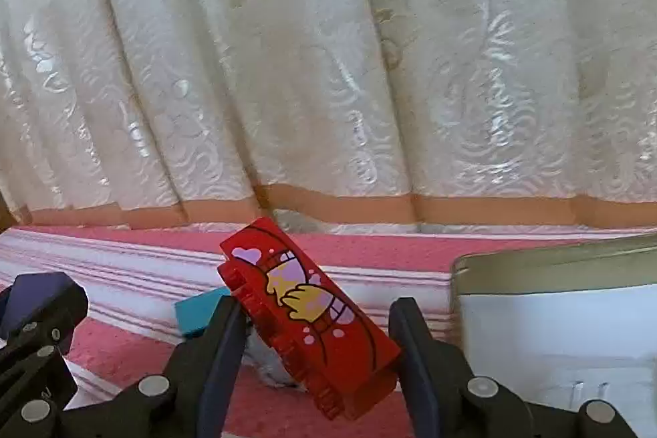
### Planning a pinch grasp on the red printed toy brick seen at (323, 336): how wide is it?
Approx. 0.9 inches.

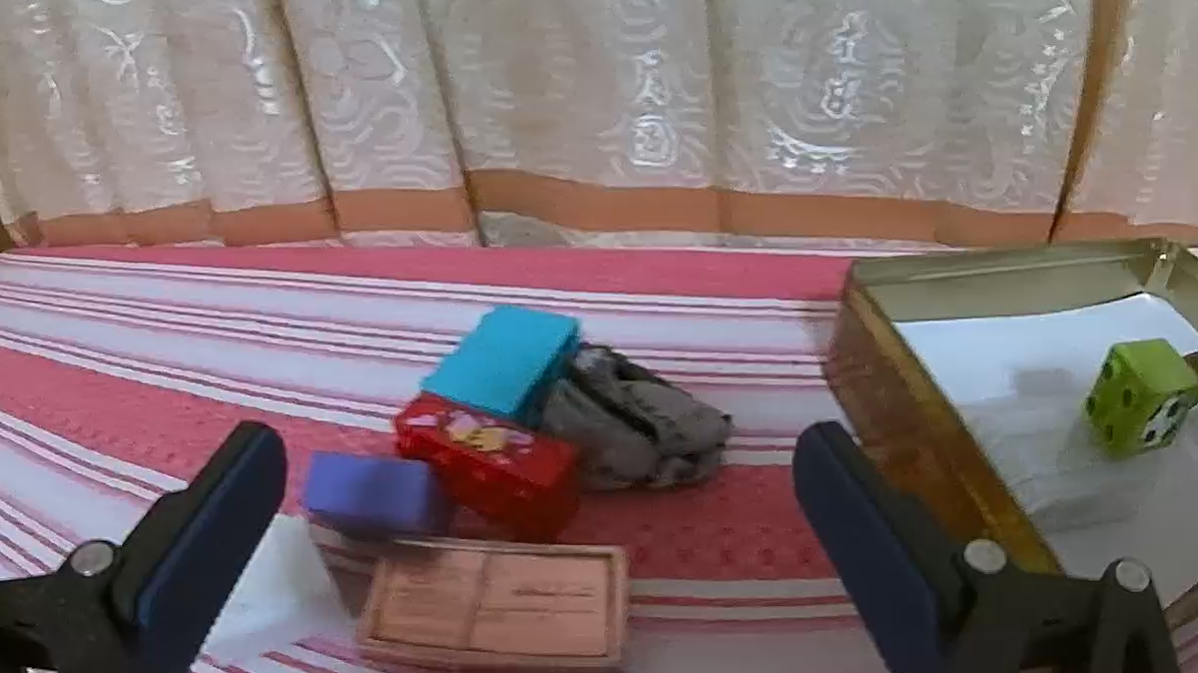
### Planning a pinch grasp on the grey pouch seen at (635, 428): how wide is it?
Approx. 1.8 inches.

